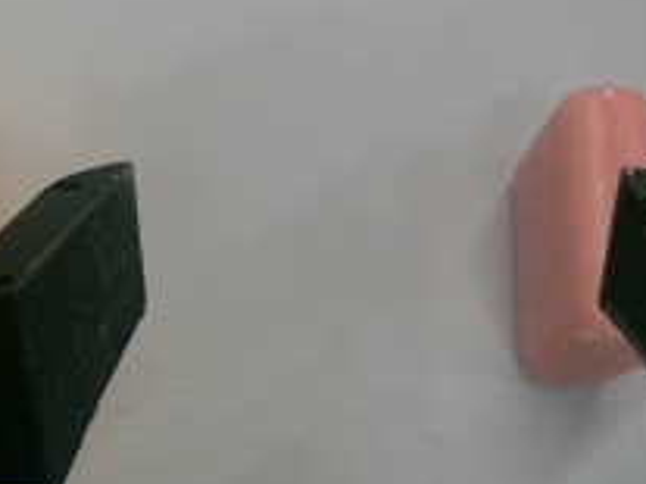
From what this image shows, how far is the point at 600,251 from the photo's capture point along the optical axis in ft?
0.560

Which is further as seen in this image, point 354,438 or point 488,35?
point 488,35

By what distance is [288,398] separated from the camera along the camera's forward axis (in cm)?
20.1

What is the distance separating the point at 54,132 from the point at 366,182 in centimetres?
10.9

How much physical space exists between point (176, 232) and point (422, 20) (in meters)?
0.127

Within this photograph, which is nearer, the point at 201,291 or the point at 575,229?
the point at 575,229

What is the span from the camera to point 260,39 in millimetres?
253

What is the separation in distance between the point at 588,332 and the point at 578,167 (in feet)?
0.149

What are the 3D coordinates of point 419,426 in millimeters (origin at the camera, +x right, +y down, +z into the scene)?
(28, 54, 200)

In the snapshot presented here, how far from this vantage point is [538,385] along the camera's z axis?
0.206 metres

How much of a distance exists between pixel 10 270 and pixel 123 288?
0.026 metres

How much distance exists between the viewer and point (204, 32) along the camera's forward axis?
0.253 meters

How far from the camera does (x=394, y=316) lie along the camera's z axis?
21.3 cm

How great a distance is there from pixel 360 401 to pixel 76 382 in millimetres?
127

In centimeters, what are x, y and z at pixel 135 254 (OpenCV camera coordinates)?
(-2.9, 0.2, 10.5)

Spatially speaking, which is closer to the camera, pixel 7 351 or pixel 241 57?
pixel 7 351

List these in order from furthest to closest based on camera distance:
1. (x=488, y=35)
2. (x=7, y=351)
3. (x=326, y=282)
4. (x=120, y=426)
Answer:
(x=488, y=35) > (x=326, y=282) > (x=120, y=426) > (x=7, y=351)

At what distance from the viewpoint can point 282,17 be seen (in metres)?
0.258

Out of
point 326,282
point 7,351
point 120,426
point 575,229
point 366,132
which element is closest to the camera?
point 7,351

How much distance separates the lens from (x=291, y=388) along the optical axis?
202 millimetres

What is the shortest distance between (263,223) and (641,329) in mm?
144

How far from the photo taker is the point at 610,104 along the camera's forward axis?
0.612ft

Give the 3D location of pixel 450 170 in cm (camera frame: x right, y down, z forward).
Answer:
(4.5, -2.5, 23.5)
